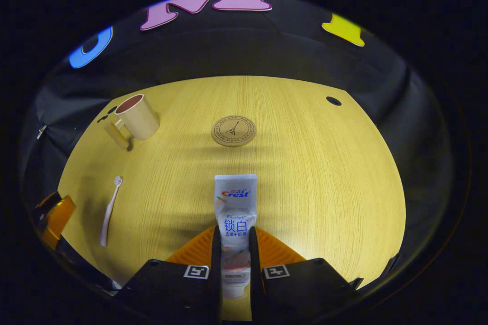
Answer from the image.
1. In the frame, is the toothbrush at <117, 178> to the right or to the left of the round coaster at <234, 127>?
left
2. To reach where the toothpaste tube at <236, 186> sits, must the cup at <133, 112> move closer to the camera or farther from the camera?
closer
3. Which side of the image would the cup at <133, 112> move toward on its way to the toothpaste tube at <236, 186>, the left or the right?
right
4. Imagine the robot picked up the toothpaste tube at <236, 186> and placed it at the round coaster at <234, 127>. Would it have moved the object closer to the camera or farther from the camera?
farther
